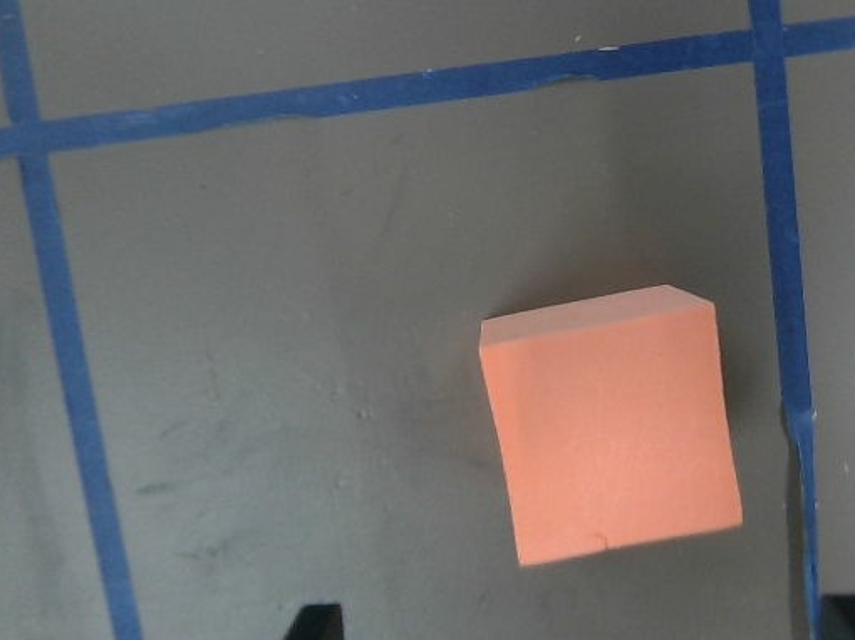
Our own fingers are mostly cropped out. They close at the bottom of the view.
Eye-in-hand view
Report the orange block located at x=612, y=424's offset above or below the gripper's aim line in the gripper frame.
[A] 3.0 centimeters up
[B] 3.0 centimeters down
[A] 3.0 centimeters up
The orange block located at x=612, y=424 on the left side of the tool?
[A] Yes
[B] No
[B] No
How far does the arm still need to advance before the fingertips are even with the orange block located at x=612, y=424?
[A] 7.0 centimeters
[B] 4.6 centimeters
[B] 4.6 centimeters
